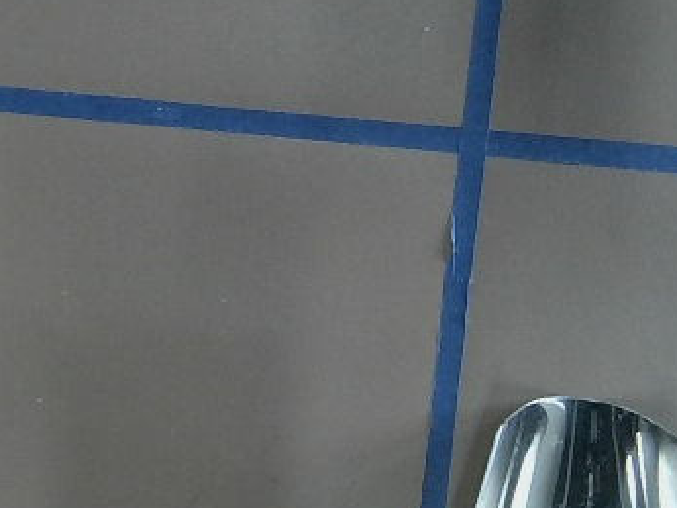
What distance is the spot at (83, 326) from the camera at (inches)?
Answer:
13.9 inches.
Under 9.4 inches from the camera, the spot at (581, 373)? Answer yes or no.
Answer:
No.
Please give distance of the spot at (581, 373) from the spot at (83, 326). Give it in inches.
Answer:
7.6 inches.
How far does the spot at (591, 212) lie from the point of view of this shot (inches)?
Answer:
13.9 inches.
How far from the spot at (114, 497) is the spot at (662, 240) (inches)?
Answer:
9.2 inches.
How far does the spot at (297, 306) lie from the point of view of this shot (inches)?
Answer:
13.8 inches.
